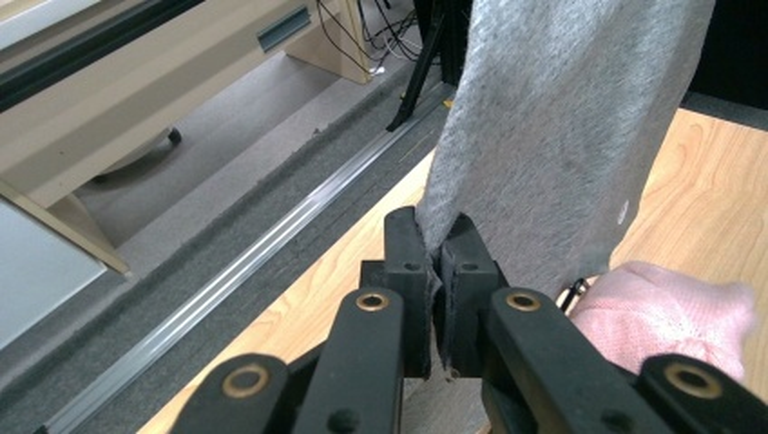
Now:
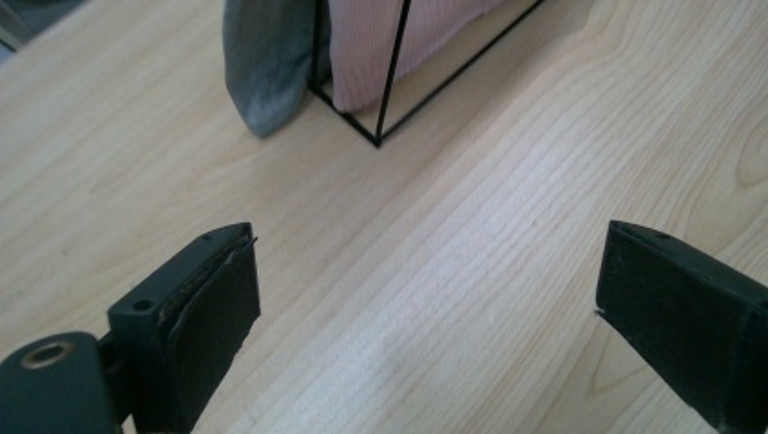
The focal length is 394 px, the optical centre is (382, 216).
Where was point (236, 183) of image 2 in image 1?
out of view
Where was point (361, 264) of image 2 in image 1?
out of view
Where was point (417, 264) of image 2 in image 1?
out of view
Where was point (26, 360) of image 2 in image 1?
on the gripper
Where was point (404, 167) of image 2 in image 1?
out of view
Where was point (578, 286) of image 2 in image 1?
out of view
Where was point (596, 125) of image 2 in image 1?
out of view
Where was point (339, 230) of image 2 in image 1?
out of view
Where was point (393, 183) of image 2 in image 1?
out of view
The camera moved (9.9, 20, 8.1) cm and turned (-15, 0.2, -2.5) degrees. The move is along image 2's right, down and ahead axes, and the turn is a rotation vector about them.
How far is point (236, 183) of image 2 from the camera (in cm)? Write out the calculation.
Same point in image 1: out of view, so can't triangulate
Depth ≈ 23.9 cm
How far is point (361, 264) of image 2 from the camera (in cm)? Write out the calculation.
Same point in image 1: out of view, so can't triangulate
Depth ≈ 20.7 cm
